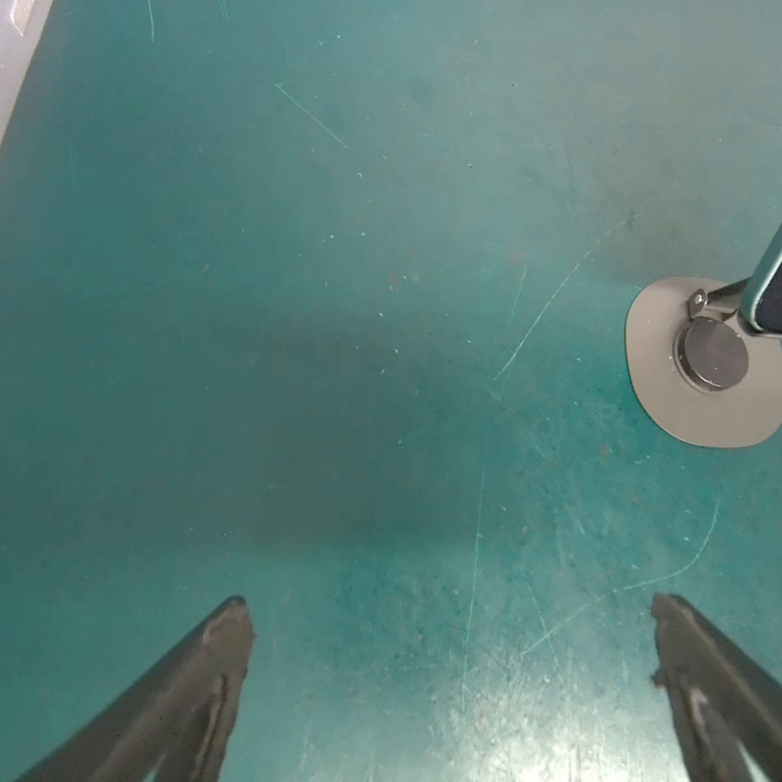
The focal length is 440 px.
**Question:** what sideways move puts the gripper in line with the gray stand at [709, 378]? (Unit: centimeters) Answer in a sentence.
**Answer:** Centering the tool tip on the gray stand at [709, 378] calls for a sideways translation of 12.5 cm to the right.

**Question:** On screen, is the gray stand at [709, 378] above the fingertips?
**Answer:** Yes.

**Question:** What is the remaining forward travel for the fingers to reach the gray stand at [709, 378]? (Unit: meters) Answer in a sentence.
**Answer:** Projected onto the approach axis, the distance from the fingertips to the gray stand at [709, 378] comes to 0.124 m.

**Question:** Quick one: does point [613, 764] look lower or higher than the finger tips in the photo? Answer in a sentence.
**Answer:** In the photo, point [613, 764] appears lower than the finger tips.

